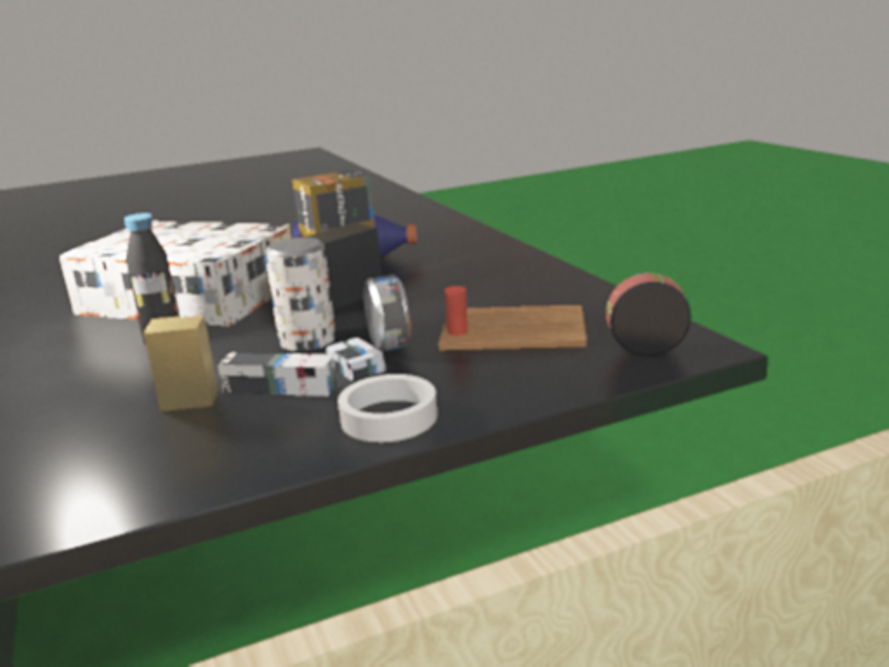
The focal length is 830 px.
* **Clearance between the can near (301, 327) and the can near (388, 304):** 0.039 meters
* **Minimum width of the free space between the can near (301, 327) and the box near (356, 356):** 0.044 meters
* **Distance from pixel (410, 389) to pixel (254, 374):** 0.168 meters
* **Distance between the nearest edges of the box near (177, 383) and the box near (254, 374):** 0.007 meters
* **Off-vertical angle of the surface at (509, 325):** 90 deg
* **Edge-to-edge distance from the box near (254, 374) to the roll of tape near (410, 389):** 0.041 meters
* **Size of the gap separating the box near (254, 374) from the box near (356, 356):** 0.016 meters
